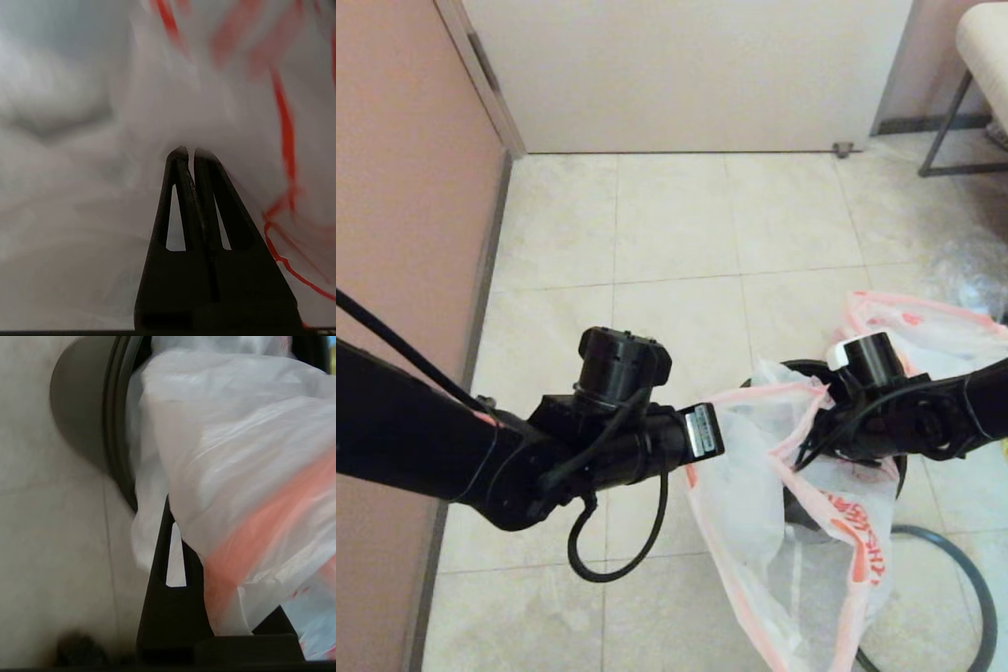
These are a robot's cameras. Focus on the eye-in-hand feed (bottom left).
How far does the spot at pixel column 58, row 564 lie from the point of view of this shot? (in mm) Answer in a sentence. The spot at pixel column 58, row 564 sits 485 millimeters from the camera.
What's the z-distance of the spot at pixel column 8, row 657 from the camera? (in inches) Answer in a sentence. The distance between the lens and the spot at pixel column 8, row 657 is 19.2 inches.
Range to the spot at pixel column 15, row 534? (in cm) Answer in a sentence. In camera coordinates, the spot at pixel column 15, row 534 has a depth of 43.6 centimeters.
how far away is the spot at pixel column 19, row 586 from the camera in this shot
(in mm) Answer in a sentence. The range from the camera to the spot at pixel column 19, row 586 is 463 millimeters.
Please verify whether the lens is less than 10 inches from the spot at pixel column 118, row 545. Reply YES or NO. NO.
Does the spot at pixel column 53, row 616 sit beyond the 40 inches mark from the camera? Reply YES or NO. NO.
